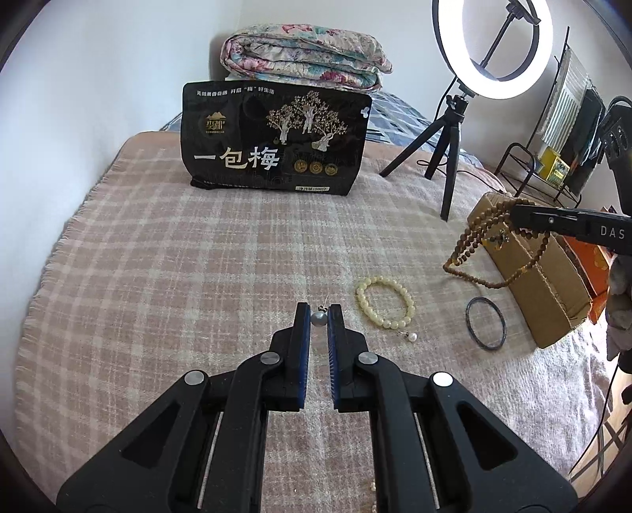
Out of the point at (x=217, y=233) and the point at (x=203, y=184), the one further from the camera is the point at (x=203, y=184).
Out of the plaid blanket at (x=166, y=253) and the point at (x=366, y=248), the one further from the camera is the point at (x=366, y=248).
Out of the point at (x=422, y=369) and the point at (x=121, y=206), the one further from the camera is the point at (x=121, y=206).
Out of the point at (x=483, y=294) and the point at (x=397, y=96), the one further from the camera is the point at (x=397, y=96).
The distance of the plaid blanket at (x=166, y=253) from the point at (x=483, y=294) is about 38.0 cm.
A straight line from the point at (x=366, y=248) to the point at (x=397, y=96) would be 159.7 cm long.
